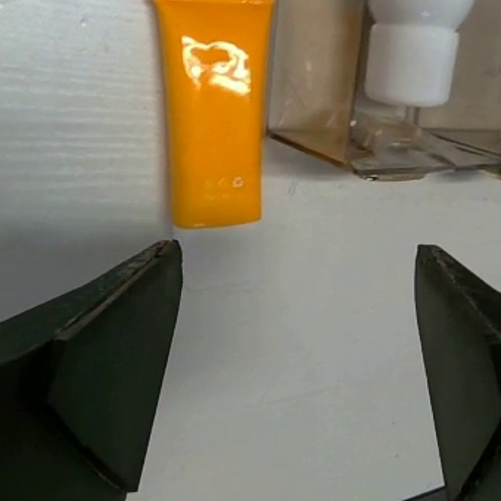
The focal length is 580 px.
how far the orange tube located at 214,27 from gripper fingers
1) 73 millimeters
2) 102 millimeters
2)
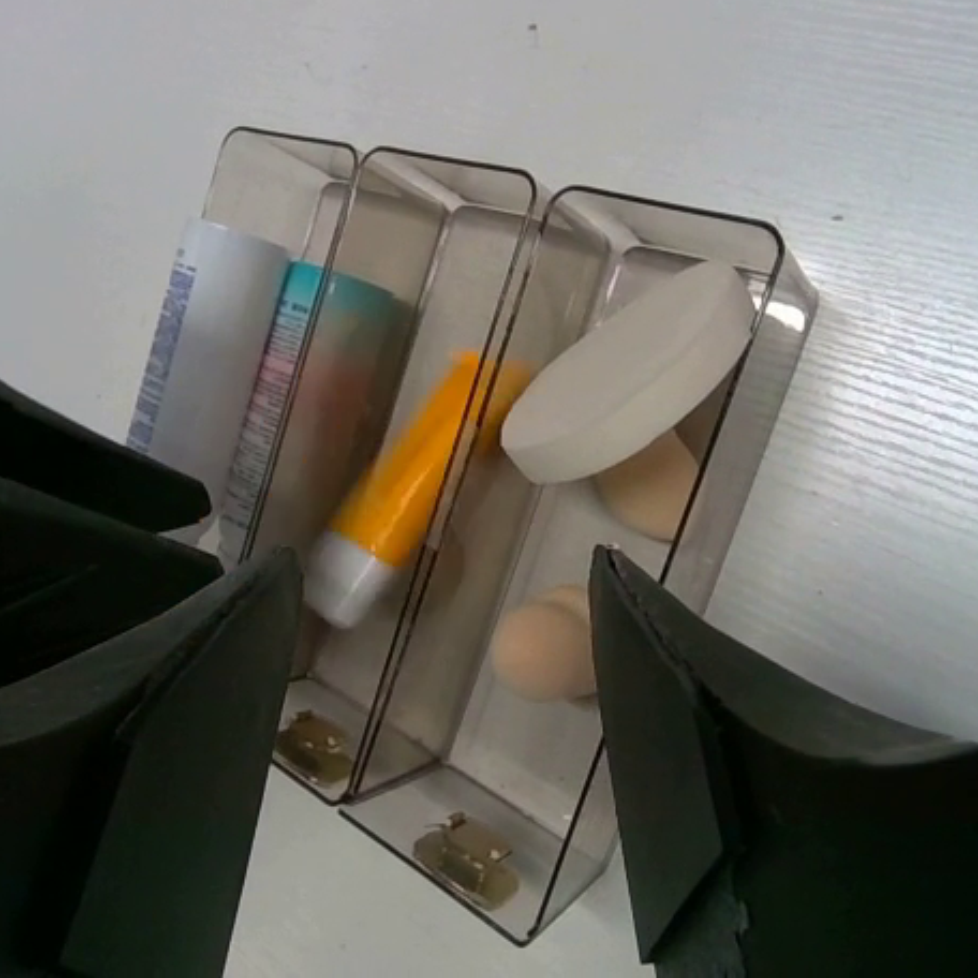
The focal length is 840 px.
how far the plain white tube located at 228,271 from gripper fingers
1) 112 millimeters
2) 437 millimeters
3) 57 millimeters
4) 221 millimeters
4)
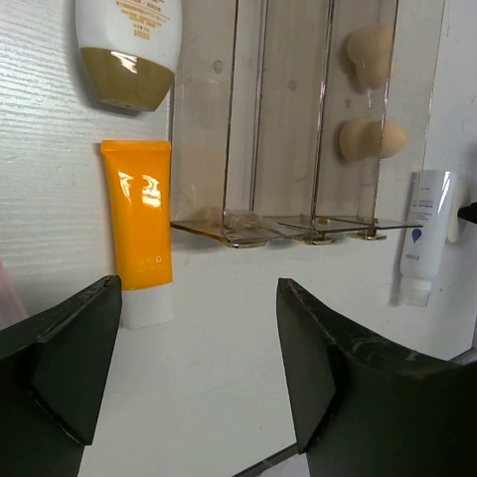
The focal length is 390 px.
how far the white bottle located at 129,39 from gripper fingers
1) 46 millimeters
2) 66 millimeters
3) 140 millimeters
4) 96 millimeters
3)
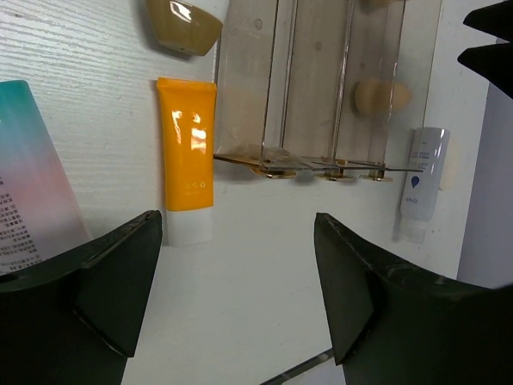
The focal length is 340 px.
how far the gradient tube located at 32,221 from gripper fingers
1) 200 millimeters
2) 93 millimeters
2)
